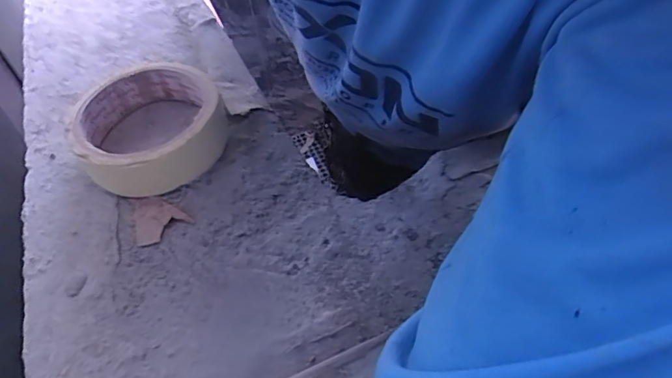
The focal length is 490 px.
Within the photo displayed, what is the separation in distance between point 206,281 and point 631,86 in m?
0.19

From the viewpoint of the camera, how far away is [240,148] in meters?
0.29

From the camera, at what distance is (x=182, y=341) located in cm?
21.4

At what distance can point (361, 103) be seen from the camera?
323 millimetres

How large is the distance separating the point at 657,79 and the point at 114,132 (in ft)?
0.96

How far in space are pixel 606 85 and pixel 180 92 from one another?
25.8cm

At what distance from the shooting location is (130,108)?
0.32 meters

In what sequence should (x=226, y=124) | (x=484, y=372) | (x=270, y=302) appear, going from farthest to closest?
(x=226, y=124) > (x=270, y=302) > (x=484, y=372)

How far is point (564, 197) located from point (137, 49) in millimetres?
344

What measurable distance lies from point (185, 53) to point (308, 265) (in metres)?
0.21

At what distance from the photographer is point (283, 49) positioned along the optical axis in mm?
1604

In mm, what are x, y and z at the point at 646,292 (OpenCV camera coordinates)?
(68, 23, 107)

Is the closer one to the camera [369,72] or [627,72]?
[627,72]

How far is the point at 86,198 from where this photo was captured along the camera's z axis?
27.3 centimetres

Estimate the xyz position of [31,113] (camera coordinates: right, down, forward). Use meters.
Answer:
(-0.206, -0.051, 0.330)

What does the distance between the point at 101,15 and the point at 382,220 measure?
31.4cm

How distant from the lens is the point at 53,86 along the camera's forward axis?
349mm

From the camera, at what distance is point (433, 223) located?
0.800 feet

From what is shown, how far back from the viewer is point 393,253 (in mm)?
236

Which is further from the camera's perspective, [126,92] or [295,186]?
[126,92]

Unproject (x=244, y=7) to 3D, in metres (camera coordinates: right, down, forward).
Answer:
(-0.265, -0.525, 1.411)

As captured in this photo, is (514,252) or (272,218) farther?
(272,218)

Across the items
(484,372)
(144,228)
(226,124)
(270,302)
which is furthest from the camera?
(226,124)
